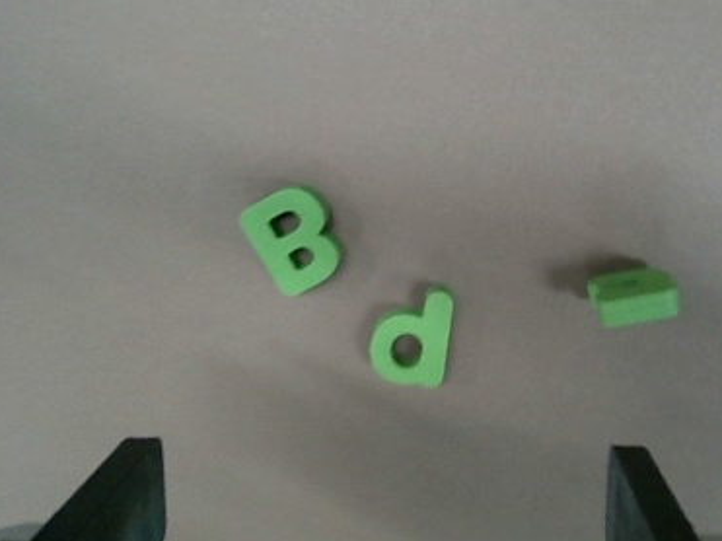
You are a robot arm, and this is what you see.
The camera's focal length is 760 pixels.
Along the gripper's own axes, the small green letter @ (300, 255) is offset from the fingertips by 33 millimetres left, 36 millimetres up and 81 millimetres forward.
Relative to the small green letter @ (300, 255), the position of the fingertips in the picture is lower.
